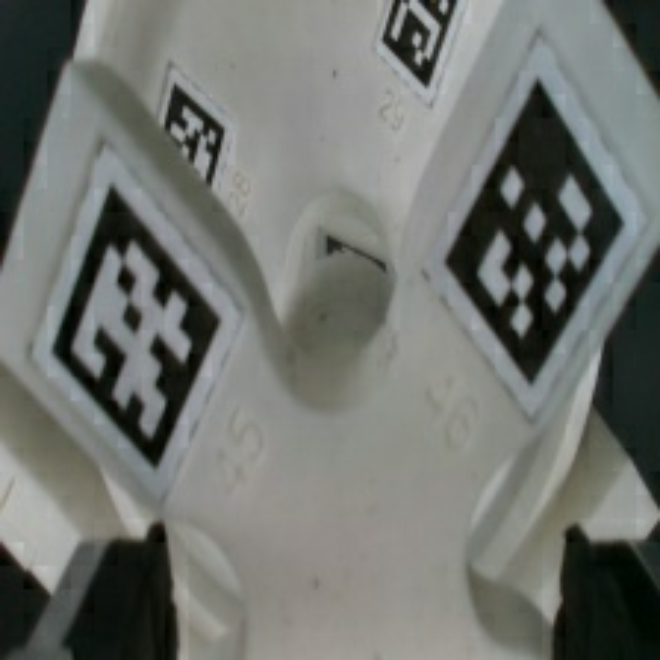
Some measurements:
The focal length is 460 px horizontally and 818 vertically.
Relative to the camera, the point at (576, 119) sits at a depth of 3 inches.
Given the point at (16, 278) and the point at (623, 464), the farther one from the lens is the point at (623, 464).
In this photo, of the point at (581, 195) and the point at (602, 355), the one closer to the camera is the point at (581, 195).
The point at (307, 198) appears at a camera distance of 7 inches.
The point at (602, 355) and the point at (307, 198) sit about 5 inches from each other.
